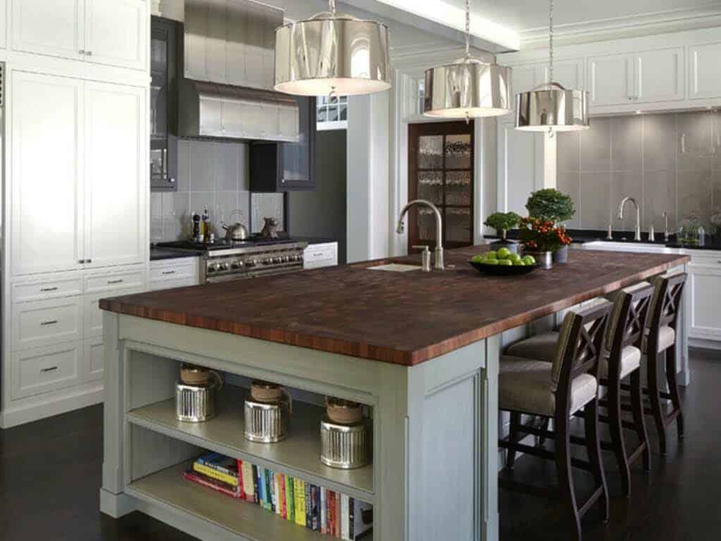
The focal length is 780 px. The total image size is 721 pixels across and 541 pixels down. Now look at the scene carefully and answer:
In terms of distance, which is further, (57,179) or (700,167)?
(700,167)

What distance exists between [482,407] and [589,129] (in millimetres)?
5857

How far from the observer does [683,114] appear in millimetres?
7399

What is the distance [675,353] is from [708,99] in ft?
9.78

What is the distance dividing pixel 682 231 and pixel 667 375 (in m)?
2.99

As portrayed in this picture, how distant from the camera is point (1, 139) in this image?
420 cm

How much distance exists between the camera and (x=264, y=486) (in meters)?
2.99

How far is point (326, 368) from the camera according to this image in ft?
8.07

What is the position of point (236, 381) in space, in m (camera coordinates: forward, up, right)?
(3.63, -0.52, -0.59)

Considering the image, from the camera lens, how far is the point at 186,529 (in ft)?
9.93

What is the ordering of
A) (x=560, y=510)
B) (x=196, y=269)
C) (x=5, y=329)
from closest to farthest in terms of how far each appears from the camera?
(x=560, y=510) → (x=5, y=329) → (x=196, y=269)

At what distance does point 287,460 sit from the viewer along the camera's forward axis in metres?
2.70

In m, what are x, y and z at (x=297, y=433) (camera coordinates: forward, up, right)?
(2.96, -0.63, -0.24)

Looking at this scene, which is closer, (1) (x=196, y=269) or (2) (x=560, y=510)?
(2) (x=560, y=510)

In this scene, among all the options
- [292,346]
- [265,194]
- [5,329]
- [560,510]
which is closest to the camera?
[292,346]

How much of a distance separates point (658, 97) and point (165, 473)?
562 cm

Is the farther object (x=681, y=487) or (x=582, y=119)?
(x=582, y=119)

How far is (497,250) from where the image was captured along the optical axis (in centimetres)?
428

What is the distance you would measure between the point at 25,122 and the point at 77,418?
1.77 metres

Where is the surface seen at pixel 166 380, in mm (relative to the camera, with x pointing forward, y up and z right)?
(3322, -480, -844)

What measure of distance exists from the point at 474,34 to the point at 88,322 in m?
4.29

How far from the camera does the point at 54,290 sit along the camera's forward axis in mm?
4582

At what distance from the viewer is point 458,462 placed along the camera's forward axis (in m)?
2.65
